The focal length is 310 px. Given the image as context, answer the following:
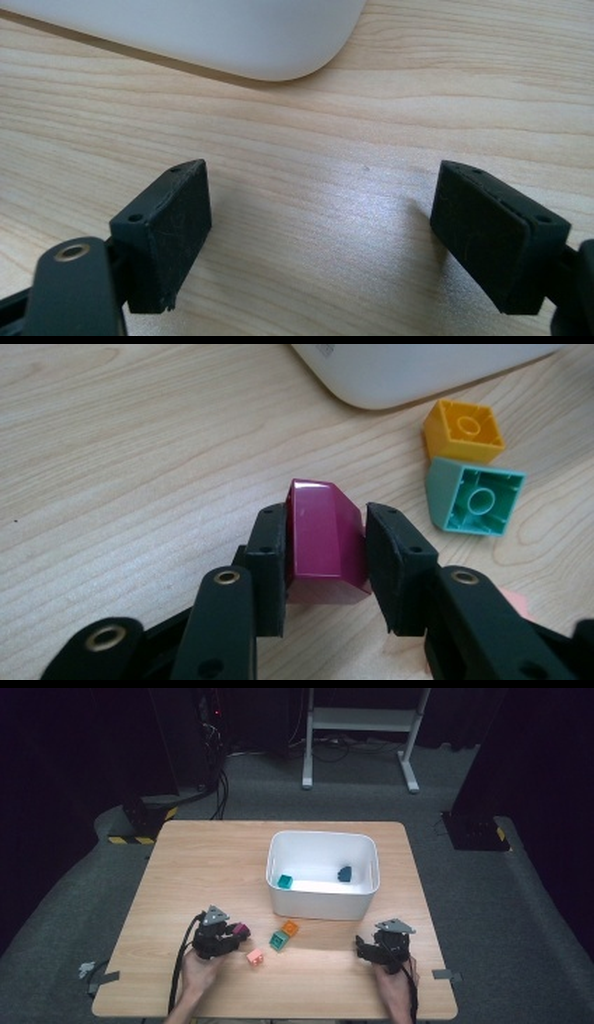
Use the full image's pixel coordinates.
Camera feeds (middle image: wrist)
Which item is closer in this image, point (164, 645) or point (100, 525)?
point (164, 645)

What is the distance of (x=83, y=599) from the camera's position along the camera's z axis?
118mm

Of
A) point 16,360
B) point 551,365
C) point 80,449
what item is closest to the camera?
point 80,449

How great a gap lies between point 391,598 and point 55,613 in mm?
123

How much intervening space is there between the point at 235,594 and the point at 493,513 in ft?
0.468

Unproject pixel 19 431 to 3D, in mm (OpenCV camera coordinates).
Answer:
(-138, -40, 149)

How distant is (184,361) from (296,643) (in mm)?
176

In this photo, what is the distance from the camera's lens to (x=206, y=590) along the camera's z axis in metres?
0.066

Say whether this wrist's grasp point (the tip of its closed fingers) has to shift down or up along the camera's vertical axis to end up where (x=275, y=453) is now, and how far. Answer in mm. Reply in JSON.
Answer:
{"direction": "up", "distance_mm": 39}

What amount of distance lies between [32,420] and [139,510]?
0.259 feet

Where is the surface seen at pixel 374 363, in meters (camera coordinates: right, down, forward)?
(0.038, -0.074, 0.150)

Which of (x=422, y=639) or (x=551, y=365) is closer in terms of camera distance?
(x=422, y=639)

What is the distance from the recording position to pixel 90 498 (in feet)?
0.453

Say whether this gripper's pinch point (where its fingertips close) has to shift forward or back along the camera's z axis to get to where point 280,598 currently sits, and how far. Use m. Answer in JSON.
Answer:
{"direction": "back", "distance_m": 0.036}

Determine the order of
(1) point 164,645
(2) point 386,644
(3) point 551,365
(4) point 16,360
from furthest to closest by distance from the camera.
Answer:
(3) point 551,365
(4) point 16,360
(2) point 386,644
(1) point 164,645

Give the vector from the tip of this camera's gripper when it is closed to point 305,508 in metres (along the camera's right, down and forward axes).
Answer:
(-0.007, -0.009, -0.018)

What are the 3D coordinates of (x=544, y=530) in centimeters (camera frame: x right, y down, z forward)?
(13.4, 1.0, 16.4)

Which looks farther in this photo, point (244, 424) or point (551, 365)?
point (551, 365)

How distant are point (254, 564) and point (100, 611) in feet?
0.270

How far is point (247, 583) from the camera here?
69mm

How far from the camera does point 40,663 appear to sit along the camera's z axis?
0.106 meters

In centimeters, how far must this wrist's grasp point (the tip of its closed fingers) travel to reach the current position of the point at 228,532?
4.8

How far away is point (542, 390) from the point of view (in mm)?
227

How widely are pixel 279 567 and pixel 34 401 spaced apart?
0.174 m

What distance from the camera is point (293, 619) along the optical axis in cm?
12.5

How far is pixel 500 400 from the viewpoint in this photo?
8.43 inches

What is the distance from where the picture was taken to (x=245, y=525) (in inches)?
5.60
